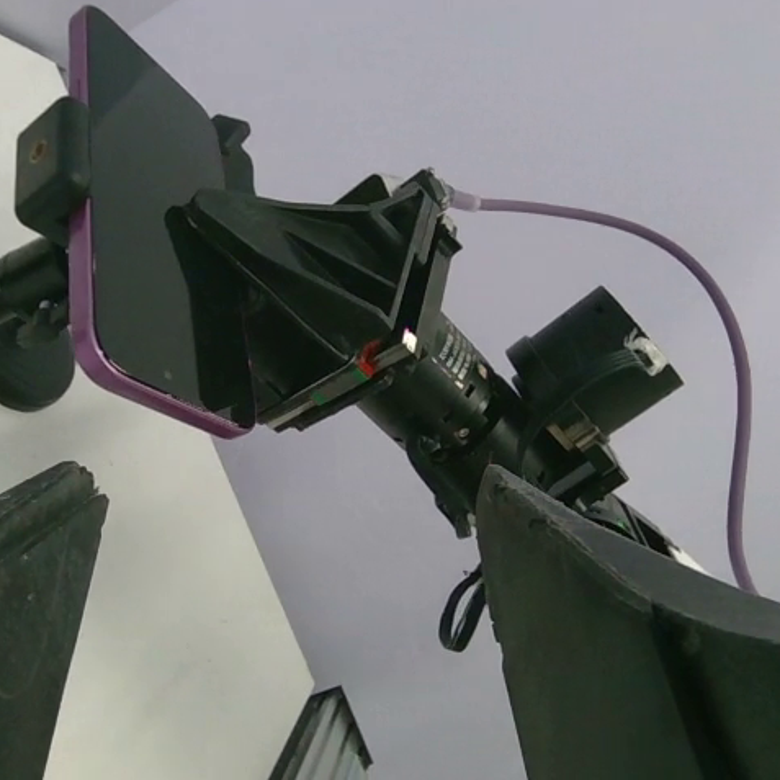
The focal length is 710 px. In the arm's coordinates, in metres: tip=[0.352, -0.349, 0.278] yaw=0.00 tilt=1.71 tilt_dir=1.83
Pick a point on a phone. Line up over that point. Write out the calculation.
Phone: pixel (156, 288)
Going straight down, the gripper lands: left of the picture
Gap right in the picture ≈ -0.027 m (measured in the arm's xy plane; from this camera angle, the point appears right of the landing spot)
Gap up in the picture ≈ 0.072 m
Picture right, in the arm's axes = (cos(yaw), sin(yaw)) = (cos(0.00), sin(0.00)) = (1.000, 0.000)
Picture up, in the arm's axes = (-sin(yaw), cos(yaw)) = (0.000, 1.000)
Move = gap right * picture right + gap up * picture up = -0.027 * (1.000, 0.000) + 0.072 * (0.000, 1.000) = (-0.027, 0.072) m
Target = tip + move = (0.352, -0.349) + (-0.027, 0.072) = (0.325, -0.277) m
Distance to move = sqrt((-0.027)^2 + 0.072^2) = 0.077 m
Lined up before the move (within 0.02 m)? 0.077 >= 0.02, so no
